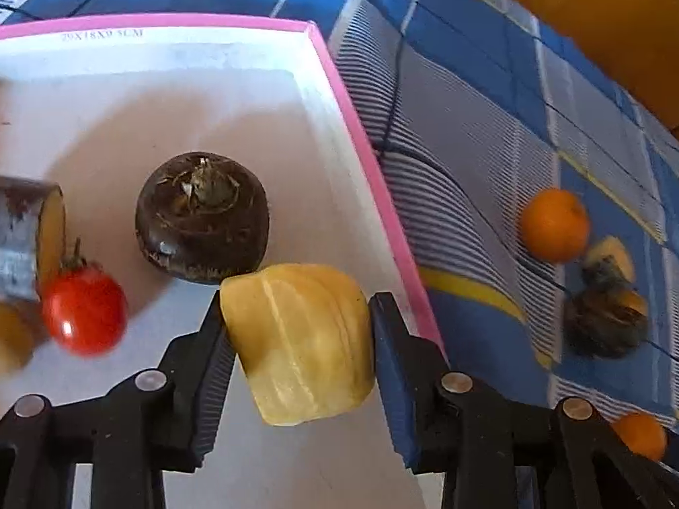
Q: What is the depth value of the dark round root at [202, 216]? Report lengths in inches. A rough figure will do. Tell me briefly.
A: About 5 inches.
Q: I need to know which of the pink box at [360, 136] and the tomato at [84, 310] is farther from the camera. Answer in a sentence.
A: I think the pink box.
